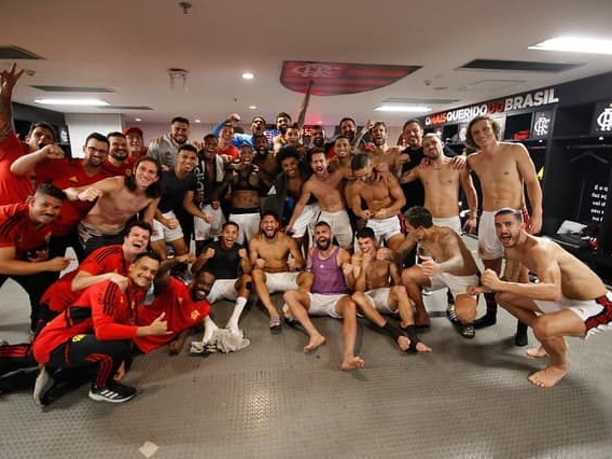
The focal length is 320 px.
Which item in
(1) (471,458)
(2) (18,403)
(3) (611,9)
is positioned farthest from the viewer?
(3) (611,9)

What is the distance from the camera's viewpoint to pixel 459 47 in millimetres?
3469

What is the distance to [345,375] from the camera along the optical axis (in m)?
2.17

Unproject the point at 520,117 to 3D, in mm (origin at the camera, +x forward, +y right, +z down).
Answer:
(6191, 4168, -2164)

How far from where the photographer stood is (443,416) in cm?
183

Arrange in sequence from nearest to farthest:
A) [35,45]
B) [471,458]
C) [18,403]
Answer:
[471,458] → [18,403] → [35,45]

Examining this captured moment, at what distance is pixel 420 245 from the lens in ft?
9.11

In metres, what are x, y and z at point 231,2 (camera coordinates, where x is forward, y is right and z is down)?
(2.41, -0.57, -1.72)

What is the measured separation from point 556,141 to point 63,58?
23.2 ft

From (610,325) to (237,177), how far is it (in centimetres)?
338

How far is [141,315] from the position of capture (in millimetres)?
2321

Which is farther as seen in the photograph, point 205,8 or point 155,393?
point 205,8

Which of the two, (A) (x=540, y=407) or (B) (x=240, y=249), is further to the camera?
(B) (x=240, y=249)

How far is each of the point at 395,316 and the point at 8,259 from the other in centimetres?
286

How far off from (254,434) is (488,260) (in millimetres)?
2380

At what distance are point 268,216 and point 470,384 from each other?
2.14m

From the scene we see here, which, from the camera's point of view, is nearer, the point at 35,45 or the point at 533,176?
the point at 533,176

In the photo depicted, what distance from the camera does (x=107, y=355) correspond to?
179cm

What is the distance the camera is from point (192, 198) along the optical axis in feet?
11.1

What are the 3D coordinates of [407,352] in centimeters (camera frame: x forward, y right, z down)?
(243, 77, 94)

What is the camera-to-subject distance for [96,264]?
2031mm

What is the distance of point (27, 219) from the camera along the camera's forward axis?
6.28ft

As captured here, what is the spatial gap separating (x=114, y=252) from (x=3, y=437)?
1.08 meters
